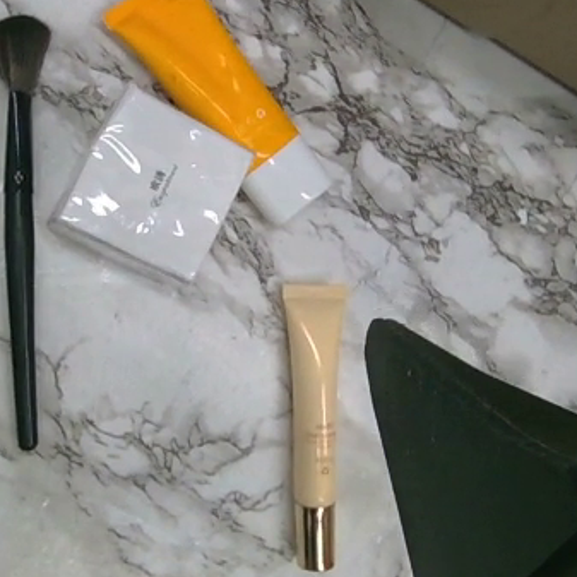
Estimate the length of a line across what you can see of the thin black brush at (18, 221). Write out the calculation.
Real size ≈ 17.0 cm
Endpoints: (18, 16), (18, 440)
Apparent size = 440 - 16 = 424 px
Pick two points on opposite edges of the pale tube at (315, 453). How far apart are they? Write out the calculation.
Real size ≈ 12.8 cm
Endpoints: (315, 285), (315, 571)
Apparent size = 571 - 285 = 286 px
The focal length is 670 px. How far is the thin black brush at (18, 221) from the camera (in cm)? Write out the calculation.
Distance = focal length * real size / apparent size = 670 * 17.0 / 424 = 26.9 cm
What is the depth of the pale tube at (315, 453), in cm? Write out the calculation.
Distance = focal length * real size / apparent size = 670 * 12.8 / 286 = 30.0 cm
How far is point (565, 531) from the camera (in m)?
0.07
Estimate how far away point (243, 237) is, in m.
0.30
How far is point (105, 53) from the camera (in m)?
0.29
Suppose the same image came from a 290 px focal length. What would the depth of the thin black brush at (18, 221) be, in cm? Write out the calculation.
Distance = focal length * real size / apparent size = 290 * 17.0 / 424 = 11.6 cm
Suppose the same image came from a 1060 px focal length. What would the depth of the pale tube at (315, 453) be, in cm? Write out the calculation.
Distance = focal length * real size / apparent size = 1060 * 12.8 / 286 = 47.4 cm
